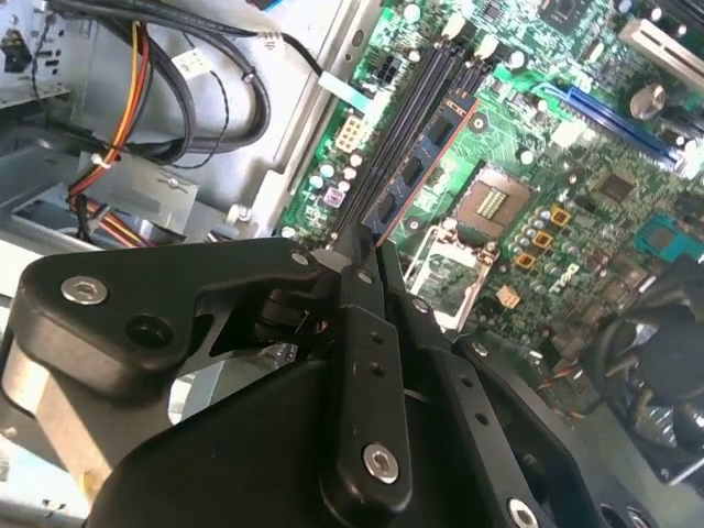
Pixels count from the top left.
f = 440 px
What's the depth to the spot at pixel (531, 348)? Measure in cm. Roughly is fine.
About 34 cm
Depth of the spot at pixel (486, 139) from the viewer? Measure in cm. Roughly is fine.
About 27 cm
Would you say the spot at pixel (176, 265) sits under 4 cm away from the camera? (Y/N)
N
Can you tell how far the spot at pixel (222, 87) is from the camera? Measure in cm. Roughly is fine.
About 25 cm
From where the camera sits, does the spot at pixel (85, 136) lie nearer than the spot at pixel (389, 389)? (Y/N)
N
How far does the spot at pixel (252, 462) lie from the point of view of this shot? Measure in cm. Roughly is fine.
About 6 cm
